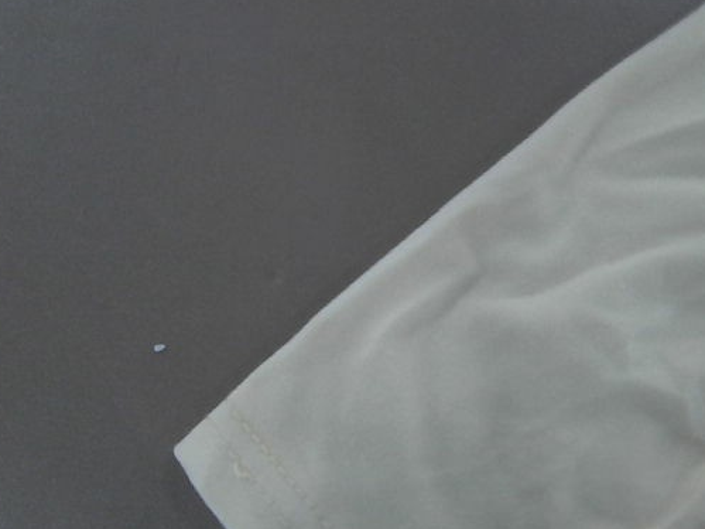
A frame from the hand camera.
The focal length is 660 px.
In camera coordinates, the surface at (16, 113) has a depth of 183mm.
Between the surface at (223, 65) and the surface at (616, 433), the lens is nearest to the surface at (616, 433).
The surface at (654, 293) has a depth from the camera of 161mm.
